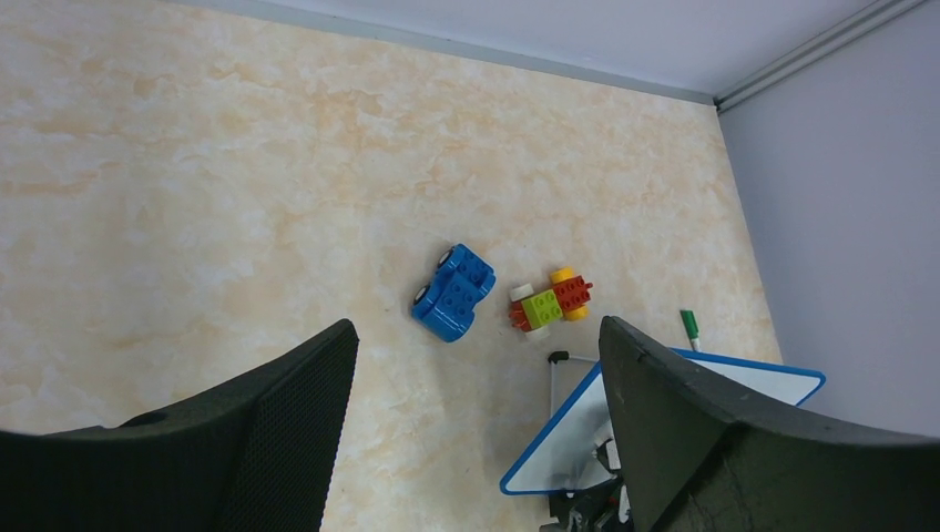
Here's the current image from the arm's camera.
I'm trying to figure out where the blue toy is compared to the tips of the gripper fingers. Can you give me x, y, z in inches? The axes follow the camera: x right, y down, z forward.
(-0.6, -0.1, 12.9)
